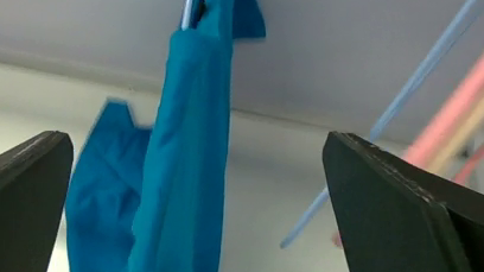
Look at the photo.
(1) Does the t-shirt at 164,197 appear on the right-hand side relative to the gripper?
Solution: no
(2) The t-shirt at 164,197 — how far ahead of the fingertips along the approach axis? (Unit: millimetres) A rough figure will do.
Solution: 53
